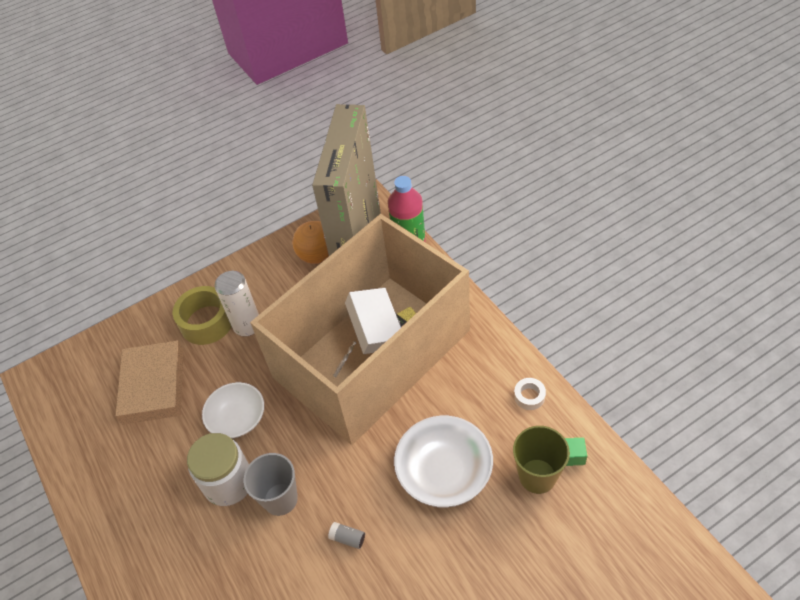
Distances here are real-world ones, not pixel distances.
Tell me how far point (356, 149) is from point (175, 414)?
0.547 meters

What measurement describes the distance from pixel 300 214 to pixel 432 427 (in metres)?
1.736

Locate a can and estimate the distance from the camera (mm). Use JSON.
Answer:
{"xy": [237, 301], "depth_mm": 1355}

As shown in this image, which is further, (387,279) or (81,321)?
(81,321)

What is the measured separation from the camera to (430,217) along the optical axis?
2.816 meters

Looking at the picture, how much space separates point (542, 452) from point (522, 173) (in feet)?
6.028

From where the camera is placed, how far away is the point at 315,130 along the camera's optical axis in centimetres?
314.8

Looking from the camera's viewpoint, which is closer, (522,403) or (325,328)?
(522,403)

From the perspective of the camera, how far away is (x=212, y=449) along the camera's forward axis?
1193 mm

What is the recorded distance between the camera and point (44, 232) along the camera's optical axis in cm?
293.0

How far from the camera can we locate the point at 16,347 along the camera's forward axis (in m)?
2.619

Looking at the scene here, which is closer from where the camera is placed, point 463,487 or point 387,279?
point 463,487

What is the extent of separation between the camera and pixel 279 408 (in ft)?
4.414

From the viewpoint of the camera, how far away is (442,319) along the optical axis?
4.253 feet

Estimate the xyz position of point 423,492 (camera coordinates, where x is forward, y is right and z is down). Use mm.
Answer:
(1223, 37, 299)

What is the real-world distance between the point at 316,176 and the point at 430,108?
2.009 meters

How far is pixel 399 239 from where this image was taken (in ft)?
4.459

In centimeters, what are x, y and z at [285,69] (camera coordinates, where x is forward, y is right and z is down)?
(337.7, -49.2, -99.0)
